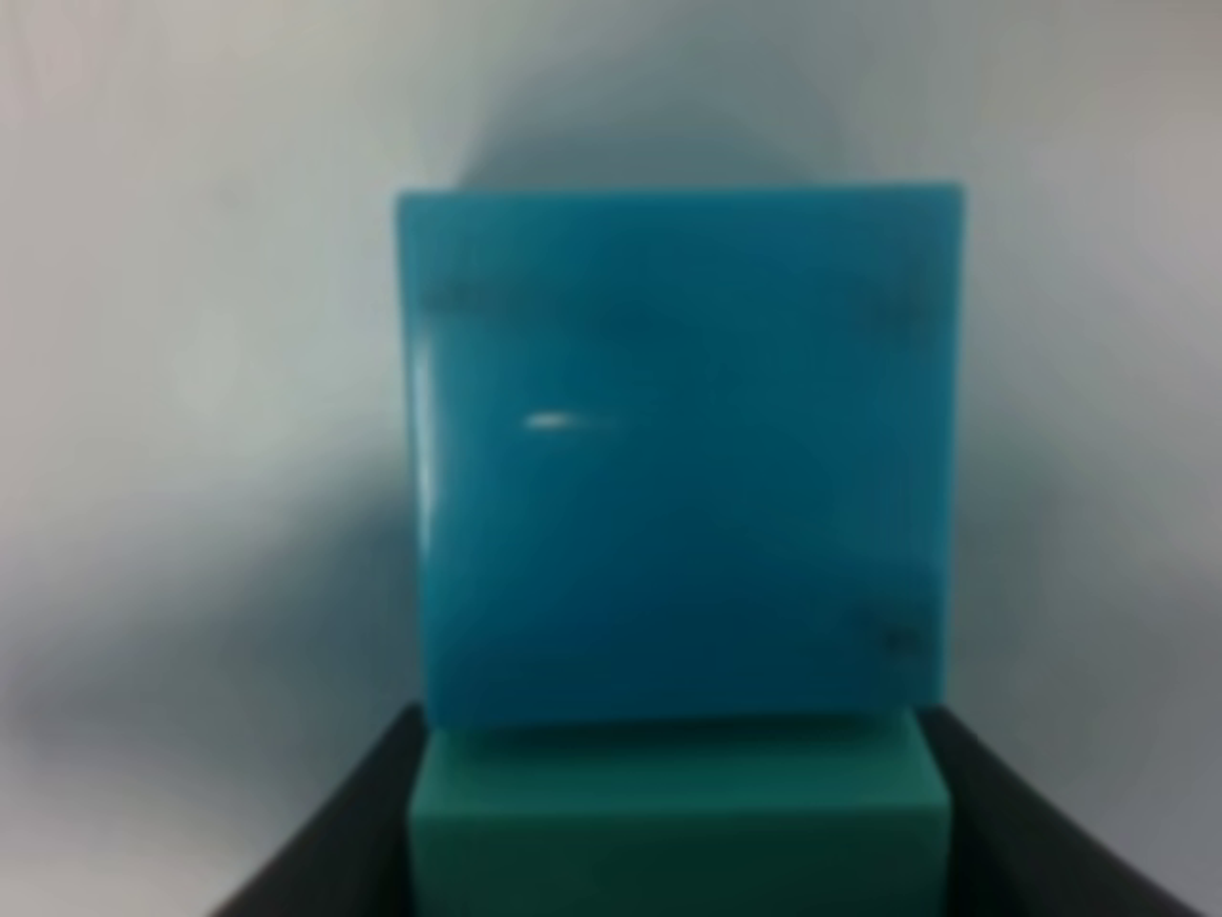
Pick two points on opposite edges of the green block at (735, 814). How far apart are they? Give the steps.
Physical size ≈ 4.0 cm
Edges: (411, 814), (949, 814)
Apparent size = 949 - 411 = 538 px
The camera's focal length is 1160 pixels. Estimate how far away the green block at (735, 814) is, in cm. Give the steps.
Distance = focal length * physical size / apparent size = 1160 * 4.0 / 538 = 8.6 cm
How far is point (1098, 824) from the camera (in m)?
0.093
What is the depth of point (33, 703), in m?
0.128
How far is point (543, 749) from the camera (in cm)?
9.0
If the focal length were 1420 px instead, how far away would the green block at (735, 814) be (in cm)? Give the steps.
Distance = focal length * physical size / apparent size = 1420 * 4.0 / 538 = 10.6 cm
